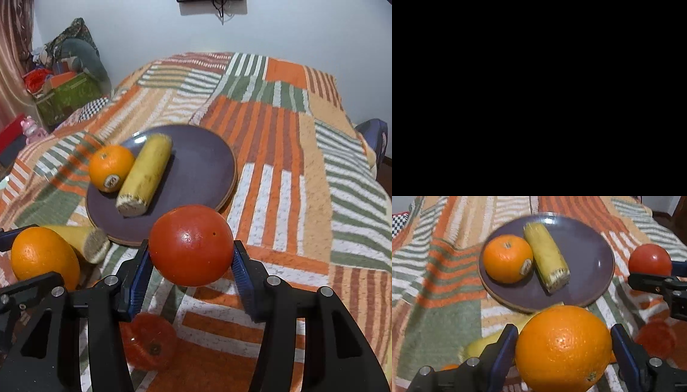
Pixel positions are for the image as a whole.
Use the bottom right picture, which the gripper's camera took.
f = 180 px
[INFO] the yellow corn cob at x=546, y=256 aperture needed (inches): 1.3
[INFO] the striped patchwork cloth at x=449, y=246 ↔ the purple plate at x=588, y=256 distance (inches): 8.8
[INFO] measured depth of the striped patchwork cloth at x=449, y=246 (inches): 9.4
